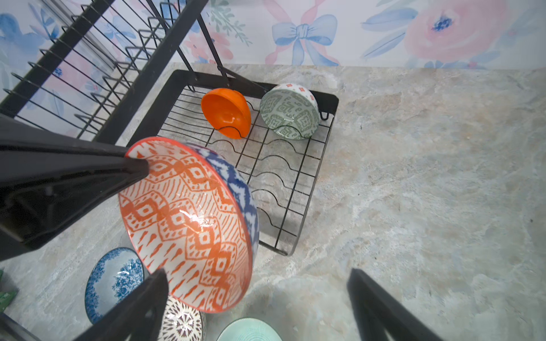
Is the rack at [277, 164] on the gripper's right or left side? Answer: right
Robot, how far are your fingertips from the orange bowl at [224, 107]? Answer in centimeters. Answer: 36 cm
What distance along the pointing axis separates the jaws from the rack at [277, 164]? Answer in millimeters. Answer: 304 mm
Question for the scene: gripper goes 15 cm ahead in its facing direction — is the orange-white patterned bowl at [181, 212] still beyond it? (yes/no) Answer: no
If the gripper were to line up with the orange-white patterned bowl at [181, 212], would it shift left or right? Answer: left
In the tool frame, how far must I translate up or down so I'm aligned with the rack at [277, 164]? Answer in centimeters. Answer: down 8 cm
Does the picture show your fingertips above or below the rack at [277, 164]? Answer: below
